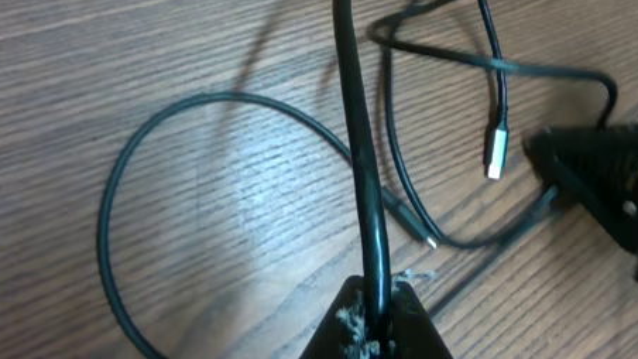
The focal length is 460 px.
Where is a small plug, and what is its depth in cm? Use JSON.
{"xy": [498, 140], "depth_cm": 26.5}
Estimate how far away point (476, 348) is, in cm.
24.4
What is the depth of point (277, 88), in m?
0.228
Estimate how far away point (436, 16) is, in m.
0.272
